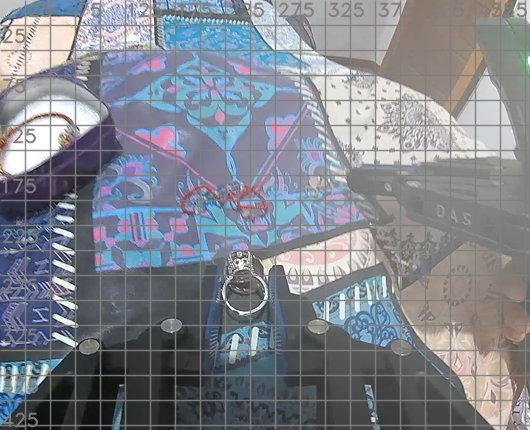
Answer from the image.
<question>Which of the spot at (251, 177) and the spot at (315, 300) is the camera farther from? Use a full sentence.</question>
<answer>Of the spot at (251, 177) and the spot at (315, 300), the one with the larger depth is the spot at (251, 177).</answer>
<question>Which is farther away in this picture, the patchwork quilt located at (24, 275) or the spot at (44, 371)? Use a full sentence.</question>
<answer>Ranking the patchwork quilt located at (24, 275) and the spot at (44, 371) by depth, the farther comes out as the patchwork quilt located at (24, 275).</answer>
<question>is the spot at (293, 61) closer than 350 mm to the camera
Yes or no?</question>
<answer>No</answer>
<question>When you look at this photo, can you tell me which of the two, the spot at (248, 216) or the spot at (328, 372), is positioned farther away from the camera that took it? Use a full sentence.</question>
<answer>Of the spot at (248, 216) and the spot at (328, 372), the more distant from the viewpoint is the spot at (248, 216).</answer>
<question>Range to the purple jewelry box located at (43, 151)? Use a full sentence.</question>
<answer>The estimated depth of the purple jewelry box located at (43, 151) from the camera is 122 mm.</answer>
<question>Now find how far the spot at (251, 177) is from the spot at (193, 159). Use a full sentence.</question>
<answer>The real-world distance between the spot at (193, 159) and the spot at (251, 177) is approximately 42 mm.</answer>
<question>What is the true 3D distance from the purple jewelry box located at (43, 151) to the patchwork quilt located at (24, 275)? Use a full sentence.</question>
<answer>The straight-line distance between the purple jewelry box located at (43, 151) and the patchwork quilt located at (24, 275) is 76 mm.</answer>
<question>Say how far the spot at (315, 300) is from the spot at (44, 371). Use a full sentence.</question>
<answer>Between the spot at (315, 300) and the spot at (44, 371), the distance is 140 mm.</answer>
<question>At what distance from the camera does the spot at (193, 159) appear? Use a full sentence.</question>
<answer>The camera depth at the spot at (193, 159) is 174 mm.</answer>
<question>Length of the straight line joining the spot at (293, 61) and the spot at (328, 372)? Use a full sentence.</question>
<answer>A straight line from the spot at (293, 61) to the spot at (328, 372) would be 520 mm long.</answer>
